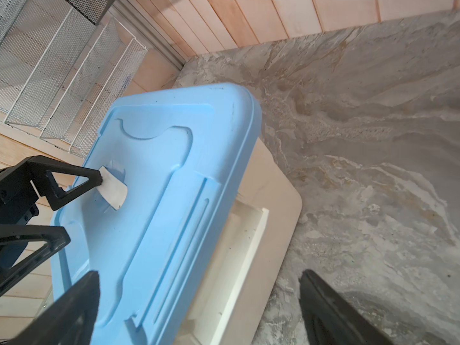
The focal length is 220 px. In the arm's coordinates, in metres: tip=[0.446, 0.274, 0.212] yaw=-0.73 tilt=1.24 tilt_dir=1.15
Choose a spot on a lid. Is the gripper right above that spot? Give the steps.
Lid: at (176, 142)
Where the gripper would land: (330, 309)
Gap right in the image ≈ -0.034 m
Gap up in the image ≈ 0.106 m
Image right, in the arm's axes = (cos(yaw), sin(yaw)) = (cos(-0.73), sin(-0.73)) = (0.745, -0.667)
Image up, in the arm's axes = (-sin(yaw), cos(yaw)) = (0.667, 0.745)
Move = gap right × image right + gap up × image up = -0.034 × (0.745, -0.667) + 0.106 × (0.667, 0.745) = (0.045, 0.102) m
New position = tip + move = (0.446, 0.274) + (0.045, 0.102) = (0.491, 0.376) m
Length of the move = √(0.045² + 0.102²) = 0.111 m
Lined up (within 0.02 m)? 0.111 ≥ 0.02, so no
